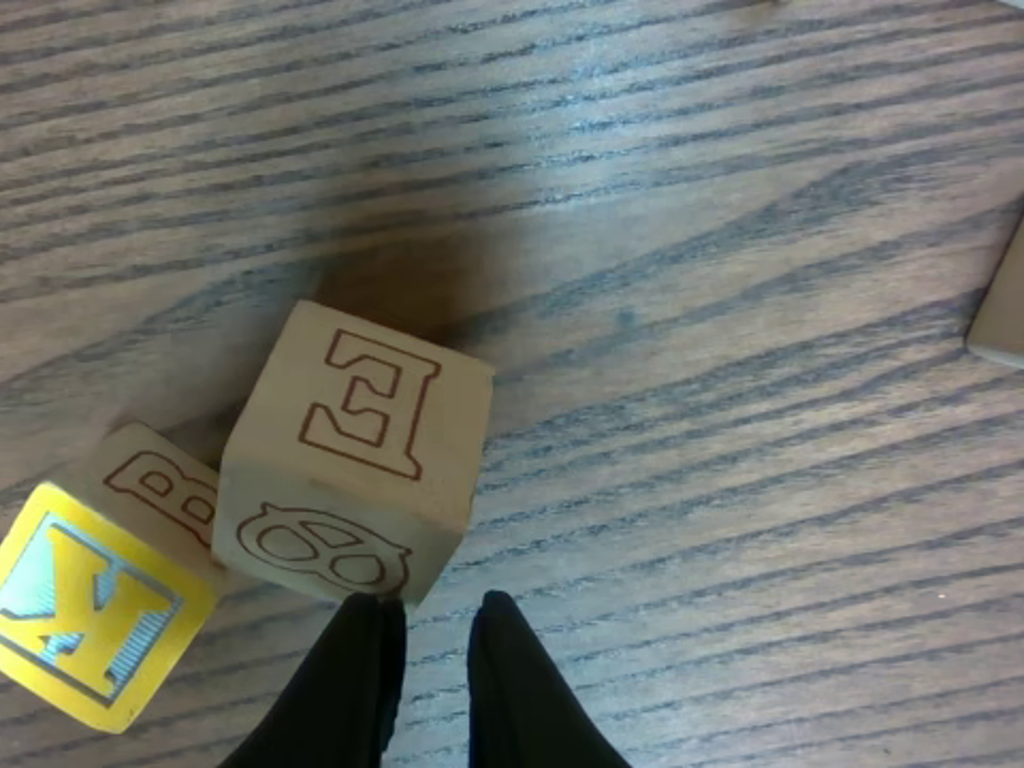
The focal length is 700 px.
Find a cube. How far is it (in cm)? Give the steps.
Position in the image: (90, 606)
Edge pixels: (19, 512), (197, 631)
Apparent size = sqrt((197 - 19)**2 + (631 - 512)**2) = 214 px
Physical size ~ 2.9 cm
Depth = focal length * physical size / apparent size = 700 * 2.9 / 214 = 9.5 cm
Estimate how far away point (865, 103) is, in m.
0.107
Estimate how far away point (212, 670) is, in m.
0.134
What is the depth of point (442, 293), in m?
0.116
